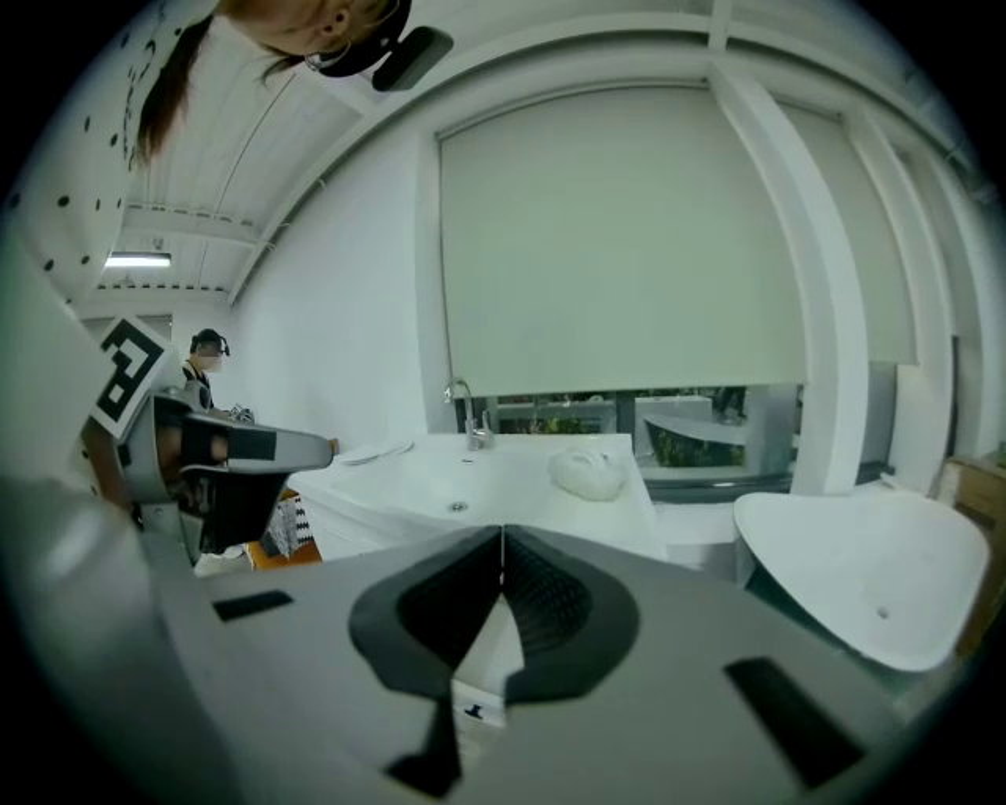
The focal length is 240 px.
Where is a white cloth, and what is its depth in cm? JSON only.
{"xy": [591, 469], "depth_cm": 46.4}
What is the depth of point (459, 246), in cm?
98.5
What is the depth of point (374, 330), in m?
0.998
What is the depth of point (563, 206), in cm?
80.0
